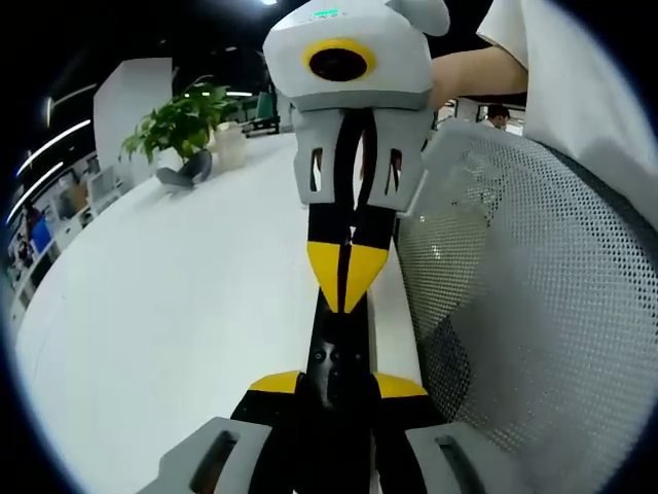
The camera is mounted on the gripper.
<question>Is the point at (226, 124) further away from the camera than the point at (232, 356)?</question>
<answer>Yes.</answer>
<question>Is the point at (335, 281) further away from the camera than the point at (248, 257)?</question>
<answer>No.</answer>
<question>Less than 5.2cm between the lens and the point at (168, 366)?</question>
<answer>No.</answer>
<question>Along the viewing direction, how far away is the point at (496, 392), in centimetres? Roughly is fine.</question>
<answer>11cm.</answer>
<question>Along the viewing direction, how far away is the point at (485, 416), in centimetres? Roughly is fine.</question>
<answer>10cm.</answer>
